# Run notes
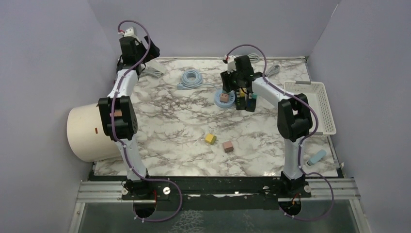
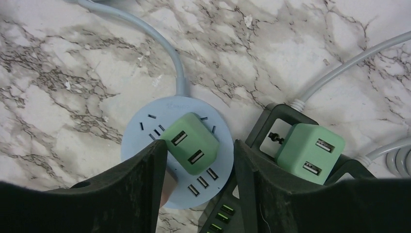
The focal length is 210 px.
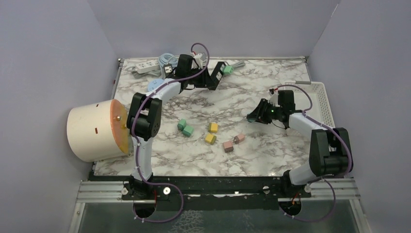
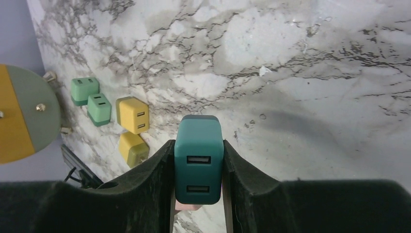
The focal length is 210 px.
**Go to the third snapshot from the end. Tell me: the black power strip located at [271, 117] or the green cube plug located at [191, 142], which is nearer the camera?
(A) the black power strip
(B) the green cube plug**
B

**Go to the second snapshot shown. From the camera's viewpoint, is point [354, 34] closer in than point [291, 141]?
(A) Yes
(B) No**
B

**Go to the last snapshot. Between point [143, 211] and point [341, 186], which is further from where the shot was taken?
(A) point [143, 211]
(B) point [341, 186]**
A

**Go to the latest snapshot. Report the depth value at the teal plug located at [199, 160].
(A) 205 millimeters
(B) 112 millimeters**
B

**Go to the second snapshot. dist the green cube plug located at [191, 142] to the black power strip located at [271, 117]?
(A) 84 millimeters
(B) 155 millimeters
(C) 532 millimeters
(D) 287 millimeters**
A

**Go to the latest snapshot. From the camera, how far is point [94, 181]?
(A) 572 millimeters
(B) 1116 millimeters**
A

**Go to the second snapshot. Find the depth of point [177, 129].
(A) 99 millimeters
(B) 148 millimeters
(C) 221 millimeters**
B

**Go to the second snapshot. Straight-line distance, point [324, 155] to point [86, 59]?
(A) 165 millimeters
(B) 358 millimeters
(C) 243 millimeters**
C

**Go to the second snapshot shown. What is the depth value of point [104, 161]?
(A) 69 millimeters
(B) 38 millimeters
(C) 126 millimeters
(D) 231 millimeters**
D

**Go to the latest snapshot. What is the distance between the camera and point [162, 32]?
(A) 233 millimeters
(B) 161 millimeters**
A

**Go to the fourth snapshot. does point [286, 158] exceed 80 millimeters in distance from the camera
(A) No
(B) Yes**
B

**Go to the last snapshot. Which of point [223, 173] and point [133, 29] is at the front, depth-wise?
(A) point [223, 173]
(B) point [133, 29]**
A

